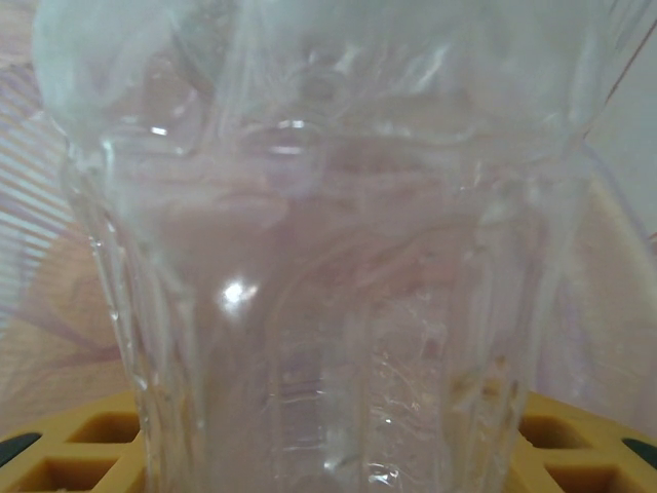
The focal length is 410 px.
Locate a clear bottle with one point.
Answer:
[329, 258]

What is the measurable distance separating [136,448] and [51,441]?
0.044 feet

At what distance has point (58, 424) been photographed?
6.6 cm

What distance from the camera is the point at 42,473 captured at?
0.180 ft

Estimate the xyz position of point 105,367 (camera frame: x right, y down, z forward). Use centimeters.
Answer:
(-14.9, 8.3, 27.0)

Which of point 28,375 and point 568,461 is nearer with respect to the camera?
point 568,461

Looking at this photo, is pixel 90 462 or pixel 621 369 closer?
pixel 90 462

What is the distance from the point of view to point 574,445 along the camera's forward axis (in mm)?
62

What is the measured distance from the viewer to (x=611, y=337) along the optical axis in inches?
11.65

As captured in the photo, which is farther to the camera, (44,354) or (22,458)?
(44,354)

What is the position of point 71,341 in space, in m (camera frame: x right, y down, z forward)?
(-0.161, 0.062, 0.254)

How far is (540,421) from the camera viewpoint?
0.07 m

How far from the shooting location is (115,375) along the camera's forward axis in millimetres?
273

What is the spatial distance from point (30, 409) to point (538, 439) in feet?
0.88

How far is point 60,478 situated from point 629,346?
34.0cm

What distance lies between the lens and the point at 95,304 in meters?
0.26

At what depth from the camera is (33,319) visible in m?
0.24
